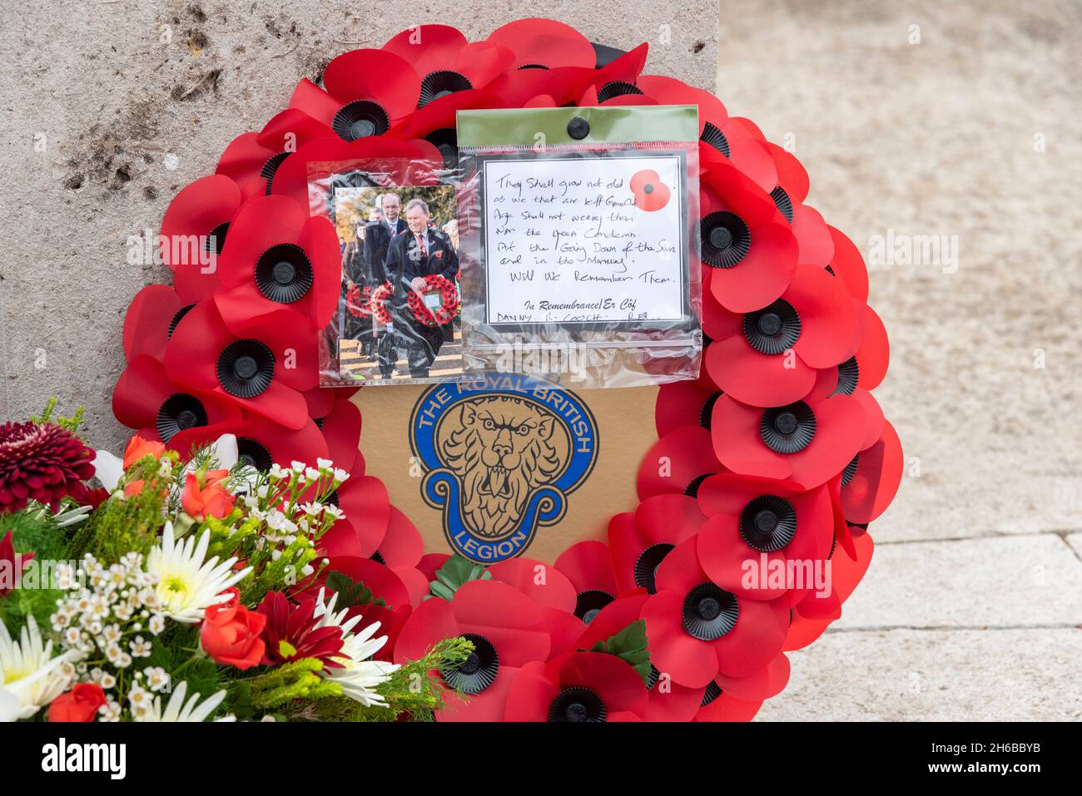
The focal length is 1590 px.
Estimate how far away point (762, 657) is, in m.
0.86
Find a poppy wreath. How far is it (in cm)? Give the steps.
Position in the image: (714, 431)
Edges: (195, 182), (855, 582)
Span in pixels = √((855 - 195)² + (582 - 182)²) = 772 px
Real span ≈ 41.8 cm
Distance = focal length × real span / span in pixels = 1590 × 41.8 / 772 = 86.1 cm
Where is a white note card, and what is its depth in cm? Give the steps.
Position in the image: (585, 241)
Edges: (483, 239), (685, 241)
Span in pixels = √((685 - 483)² + (241 - 239)²) = 202 px
Real span ≈ 10.9 cm
Distance = focal length × real span / span in pixels = 1590 × 10.9 / 202 = 85.8 cm
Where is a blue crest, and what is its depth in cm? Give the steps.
Position in the image: (501, 460)
Edges: (451, 546), (547, 384)
Span in pixels = √((547 - 451)² + (546 - 384)²) = 188 px
Real span ≈ 10.5 cm
Distance = focal length × real span / span in pixels = 1590 × 10.5 / 188 = 88.8 cm
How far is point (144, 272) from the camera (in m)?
0.92
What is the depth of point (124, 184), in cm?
91.8
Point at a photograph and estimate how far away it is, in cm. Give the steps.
Position in the image: (399, 284)
Edges: (395, 190), (401, 380)
Span in pixels = √((401 - 395)² + (380 - 190)²) = 190 px
Real span ≈ 10.3 cm
Distance = focal length × real span / span in pixels = 1590 × 10.3 / 190 = 86.2 cm
